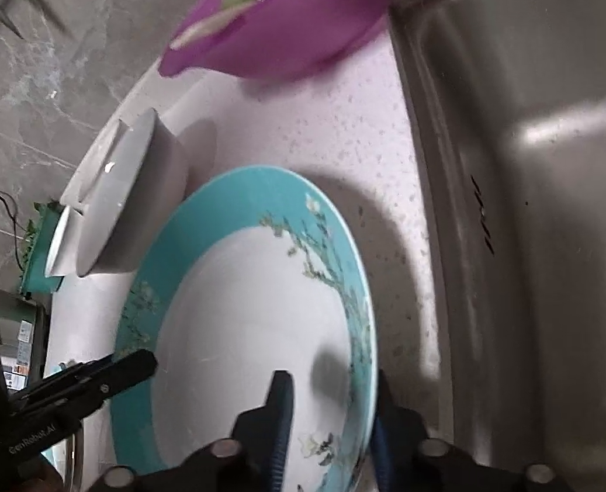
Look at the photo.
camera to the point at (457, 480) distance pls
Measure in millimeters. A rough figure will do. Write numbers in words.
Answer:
fifty-seven millimetres
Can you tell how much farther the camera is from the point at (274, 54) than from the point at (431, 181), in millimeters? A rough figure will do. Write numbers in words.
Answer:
forty-four millimetres
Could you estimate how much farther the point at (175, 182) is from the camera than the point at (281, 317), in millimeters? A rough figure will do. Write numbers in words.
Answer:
eighty-five millimetres
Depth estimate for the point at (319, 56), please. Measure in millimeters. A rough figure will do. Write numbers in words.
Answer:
two hundred three millimetres
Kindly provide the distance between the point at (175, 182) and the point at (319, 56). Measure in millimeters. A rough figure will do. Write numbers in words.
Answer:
one hundred thirty-three millimetres
